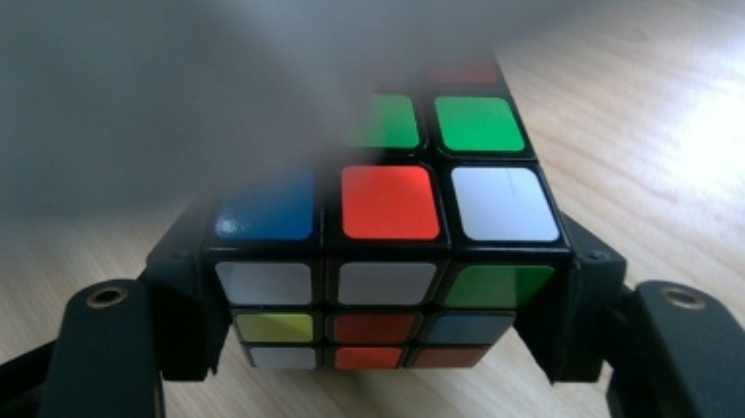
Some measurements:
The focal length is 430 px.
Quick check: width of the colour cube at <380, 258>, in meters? 0.06 m
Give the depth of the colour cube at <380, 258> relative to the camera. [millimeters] 66 mm
